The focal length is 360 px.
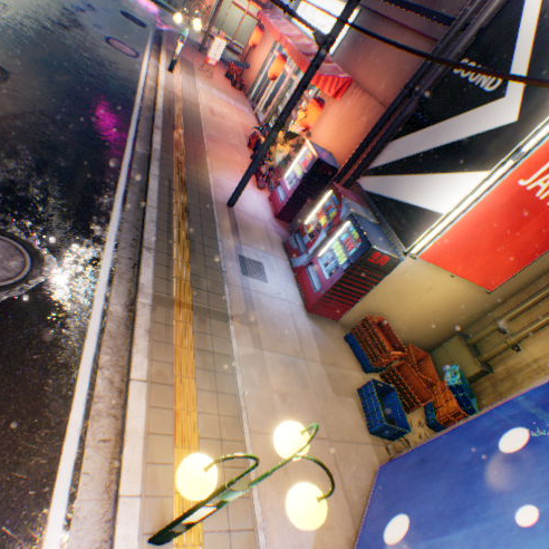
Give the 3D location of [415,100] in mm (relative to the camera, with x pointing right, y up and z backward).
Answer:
(2914, 3630, -7904)

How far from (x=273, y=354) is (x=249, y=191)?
19.6ft

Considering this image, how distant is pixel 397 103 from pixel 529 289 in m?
5.21

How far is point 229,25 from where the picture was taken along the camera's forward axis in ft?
101

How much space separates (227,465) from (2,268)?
13.6 ft

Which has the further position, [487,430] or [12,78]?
[12,78]

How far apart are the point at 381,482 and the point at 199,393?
3.02 m

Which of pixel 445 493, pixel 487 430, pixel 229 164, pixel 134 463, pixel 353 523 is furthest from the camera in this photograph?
pixel 229 164

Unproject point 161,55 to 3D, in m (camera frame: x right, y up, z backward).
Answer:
(-5.13, 9.77, -15.86)

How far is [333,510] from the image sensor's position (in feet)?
16.1

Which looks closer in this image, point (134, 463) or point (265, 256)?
point (134, 463)

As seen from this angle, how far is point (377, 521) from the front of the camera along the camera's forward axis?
15.3 feet

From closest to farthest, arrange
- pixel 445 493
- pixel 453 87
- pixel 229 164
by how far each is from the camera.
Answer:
pixel 445 493 → pixel 453 87 → pixel 229 164

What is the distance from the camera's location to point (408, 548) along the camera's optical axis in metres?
3.87

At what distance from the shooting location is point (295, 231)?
9280mm

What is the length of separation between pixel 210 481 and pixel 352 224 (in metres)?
6.09

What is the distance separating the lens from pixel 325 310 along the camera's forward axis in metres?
8.02

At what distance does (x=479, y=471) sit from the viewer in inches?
159

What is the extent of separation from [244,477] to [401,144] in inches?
283

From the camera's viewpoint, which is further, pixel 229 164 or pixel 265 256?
pixel 229 164

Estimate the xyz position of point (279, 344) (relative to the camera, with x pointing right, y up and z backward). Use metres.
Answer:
(0.06, -1.32, -6.72)

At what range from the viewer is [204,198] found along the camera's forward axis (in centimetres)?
901

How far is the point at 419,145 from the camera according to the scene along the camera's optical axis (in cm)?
764
